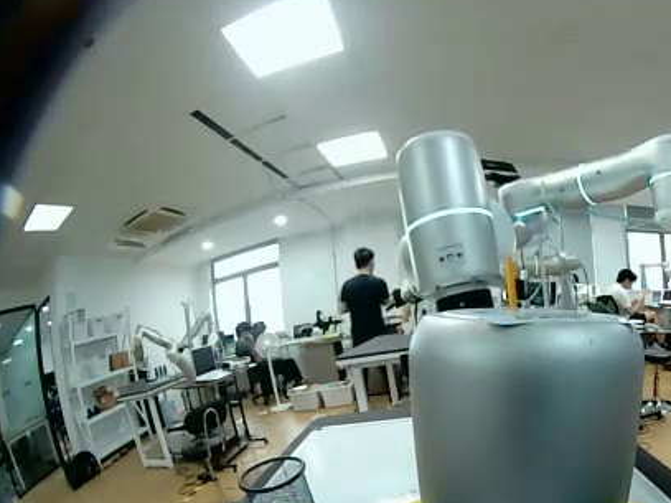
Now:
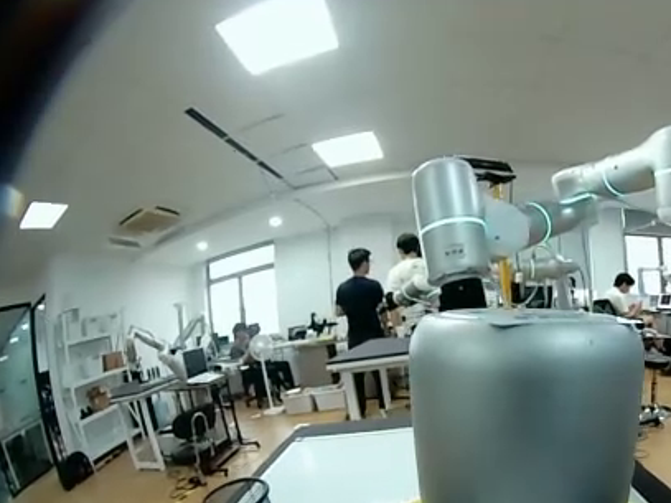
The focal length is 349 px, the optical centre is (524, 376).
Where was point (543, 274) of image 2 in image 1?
[546, 271]
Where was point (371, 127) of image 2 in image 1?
[376, 128]
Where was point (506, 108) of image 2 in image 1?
[509, 107]
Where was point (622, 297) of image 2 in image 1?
[625, 293]
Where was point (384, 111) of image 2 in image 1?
[389, 111]
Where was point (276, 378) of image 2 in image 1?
[282, 375]
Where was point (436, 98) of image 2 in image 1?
[439, 98]
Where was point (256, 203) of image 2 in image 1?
[261, 203]
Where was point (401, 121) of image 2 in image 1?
[405, 121]
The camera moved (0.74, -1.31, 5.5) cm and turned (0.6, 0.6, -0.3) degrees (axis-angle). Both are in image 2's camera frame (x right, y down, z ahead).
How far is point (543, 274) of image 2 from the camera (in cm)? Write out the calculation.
Same point in image 1: (546, 271)
Lens distortion: small
Corrected for the turn = (546, 271) rotated by (-0.6, -0.6, 0.3) degrees = (543, 275)
Disparity in y = 275 − 274 = 1 px, too small to triangulate
Depth by eye ≈ 216.9 cm
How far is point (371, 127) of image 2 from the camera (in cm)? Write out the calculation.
Same point in image 1: (376, 128)
Lens distortion: too large to triangulate
Depth by eye ≈ 220.9 cm
